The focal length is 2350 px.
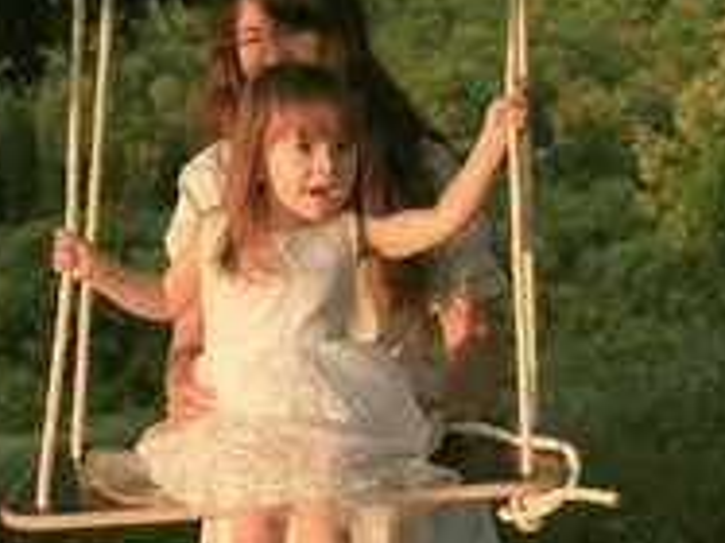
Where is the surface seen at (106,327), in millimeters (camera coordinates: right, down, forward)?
(-4250, 936, 39105)

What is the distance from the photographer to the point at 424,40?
172 ft

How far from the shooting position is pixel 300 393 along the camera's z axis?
4111mm

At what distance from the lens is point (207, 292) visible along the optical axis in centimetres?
427

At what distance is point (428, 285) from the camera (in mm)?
4315

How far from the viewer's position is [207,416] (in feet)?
13.8

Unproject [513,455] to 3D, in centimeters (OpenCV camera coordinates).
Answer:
(28, 34, 426)

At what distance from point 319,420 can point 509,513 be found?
374mm

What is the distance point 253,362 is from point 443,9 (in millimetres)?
51687

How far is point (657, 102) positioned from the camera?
53.7 m

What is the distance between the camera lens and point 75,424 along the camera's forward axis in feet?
14.4

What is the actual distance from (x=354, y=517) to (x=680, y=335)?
2161 cm

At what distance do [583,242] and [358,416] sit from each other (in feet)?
150

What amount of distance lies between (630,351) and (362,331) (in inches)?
804

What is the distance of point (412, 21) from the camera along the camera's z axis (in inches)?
2103

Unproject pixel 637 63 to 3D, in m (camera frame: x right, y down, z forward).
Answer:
(6.50, -4.89, 55.27)

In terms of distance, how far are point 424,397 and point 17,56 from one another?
667cm

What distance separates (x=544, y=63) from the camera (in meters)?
53.6
